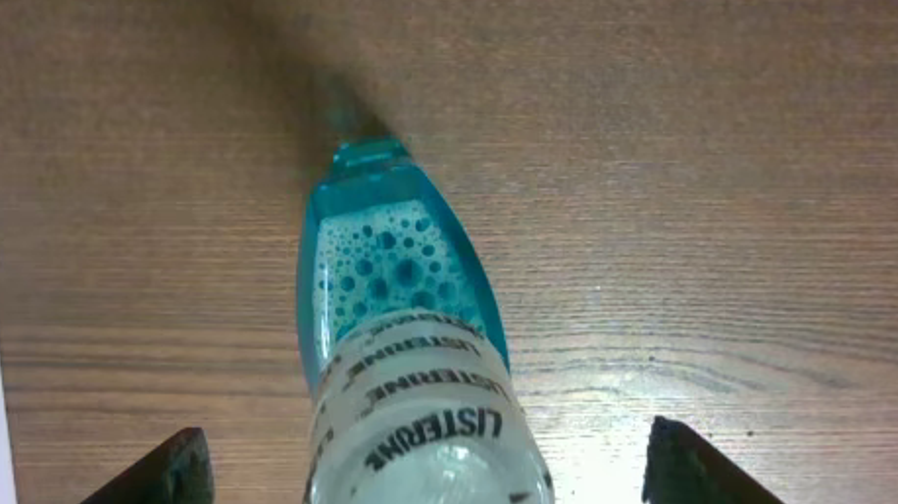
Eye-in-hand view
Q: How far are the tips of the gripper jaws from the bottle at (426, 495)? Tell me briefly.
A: 2.0 centimetres in a straight line.
